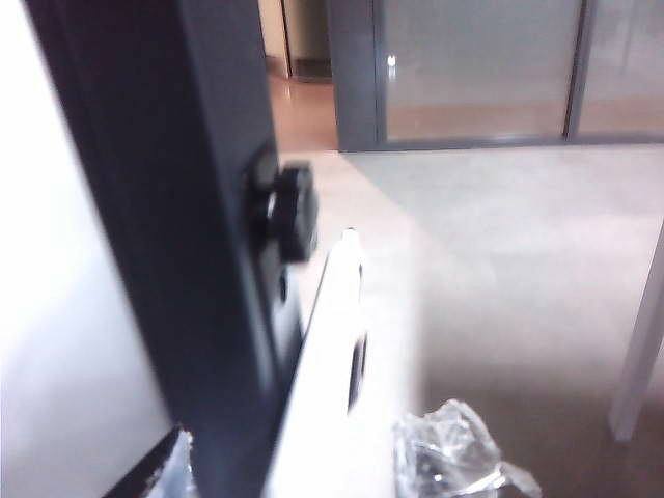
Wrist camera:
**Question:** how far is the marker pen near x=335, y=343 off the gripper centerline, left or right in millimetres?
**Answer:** 8 millimeters right

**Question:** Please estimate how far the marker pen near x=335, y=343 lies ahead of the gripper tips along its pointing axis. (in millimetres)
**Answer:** roughly 35 millimeters

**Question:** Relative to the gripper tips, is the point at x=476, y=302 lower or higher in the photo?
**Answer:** higher

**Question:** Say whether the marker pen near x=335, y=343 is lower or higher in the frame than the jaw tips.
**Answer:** higher

